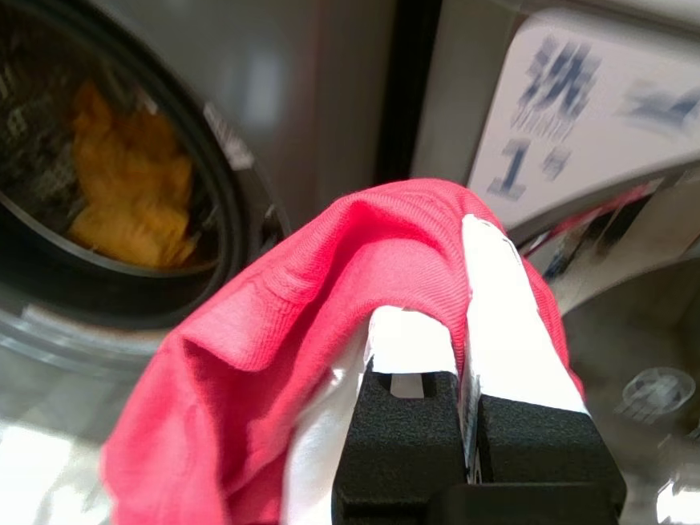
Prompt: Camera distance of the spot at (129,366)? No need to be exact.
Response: I'd estimate 0.73 m.

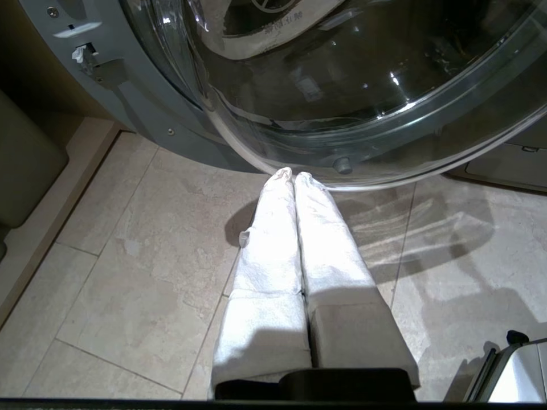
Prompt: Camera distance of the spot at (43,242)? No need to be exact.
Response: I'd estimate 0.88 m.

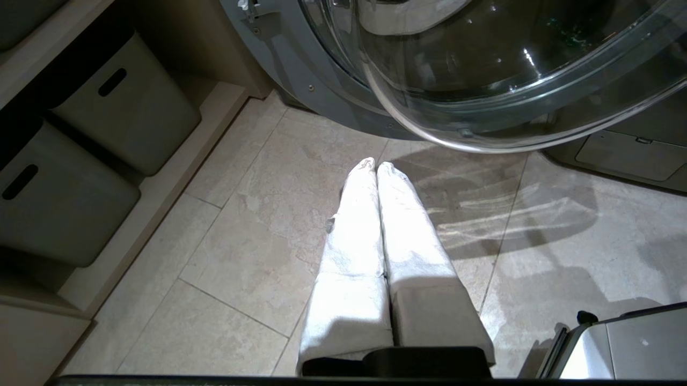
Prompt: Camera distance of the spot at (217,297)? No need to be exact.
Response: I'd estimate 0.83 m.

